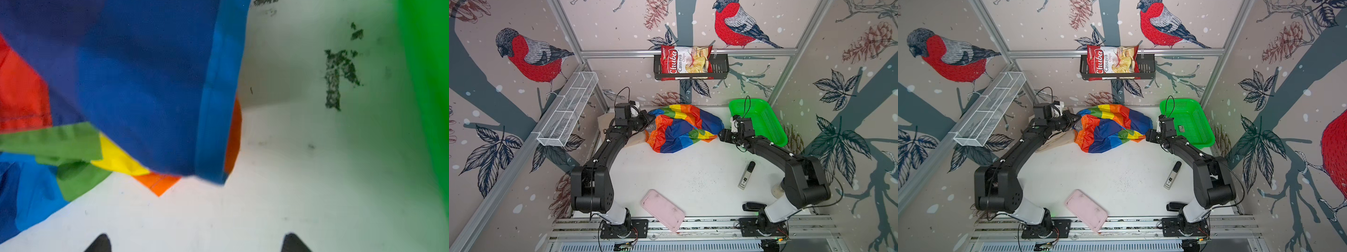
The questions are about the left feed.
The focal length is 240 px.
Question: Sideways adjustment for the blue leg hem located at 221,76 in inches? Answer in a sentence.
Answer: The left-right offset of the blue leg hem located at 221,76 with respect to the end effector is 0.5 inches to the right.

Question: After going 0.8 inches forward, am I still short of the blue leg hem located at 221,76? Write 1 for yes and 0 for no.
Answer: 1

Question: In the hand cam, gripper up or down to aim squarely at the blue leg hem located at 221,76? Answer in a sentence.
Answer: Pointing the TCP at the blue leg hem located at 221,76 means moving it in the image up.

